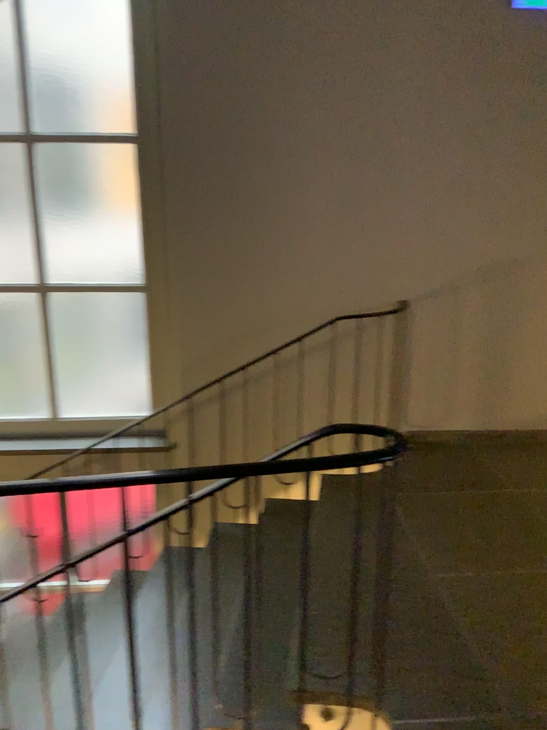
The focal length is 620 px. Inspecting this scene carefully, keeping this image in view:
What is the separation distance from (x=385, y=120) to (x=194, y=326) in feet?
5.26

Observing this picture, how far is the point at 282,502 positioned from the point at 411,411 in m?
1.06

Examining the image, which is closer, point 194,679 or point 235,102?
point 194,679

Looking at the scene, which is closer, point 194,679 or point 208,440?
point 194,679

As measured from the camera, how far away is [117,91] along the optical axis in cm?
358

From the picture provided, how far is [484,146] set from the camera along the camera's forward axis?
3541mm

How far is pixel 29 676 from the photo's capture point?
3178 millimetres

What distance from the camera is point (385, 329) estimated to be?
381cm

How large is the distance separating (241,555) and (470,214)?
2317mm

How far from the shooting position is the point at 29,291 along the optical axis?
382 centimetres

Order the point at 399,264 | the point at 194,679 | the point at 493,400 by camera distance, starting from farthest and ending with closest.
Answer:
the point at 493,400, the point at 399,264, the point at 194,679

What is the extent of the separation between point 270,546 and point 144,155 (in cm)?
233

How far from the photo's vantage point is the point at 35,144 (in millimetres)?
3607

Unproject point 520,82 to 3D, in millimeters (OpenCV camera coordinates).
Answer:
(1377, -1576, 3451)

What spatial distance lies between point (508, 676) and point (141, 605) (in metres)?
1.81

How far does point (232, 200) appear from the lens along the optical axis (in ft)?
11.6

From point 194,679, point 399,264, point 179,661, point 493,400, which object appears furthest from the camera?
point 493,400

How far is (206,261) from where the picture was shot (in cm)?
363

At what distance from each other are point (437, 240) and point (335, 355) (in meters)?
0.91

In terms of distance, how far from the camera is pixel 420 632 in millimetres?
2249

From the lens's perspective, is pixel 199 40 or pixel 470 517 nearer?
pixel 470 517

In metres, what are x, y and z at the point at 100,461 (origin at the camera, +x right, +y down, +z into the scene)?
(-1.10, 0.61, 3.97)

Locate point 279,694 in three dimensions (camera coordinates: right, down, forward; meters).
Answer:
(0.02, 1.13, 2.17)
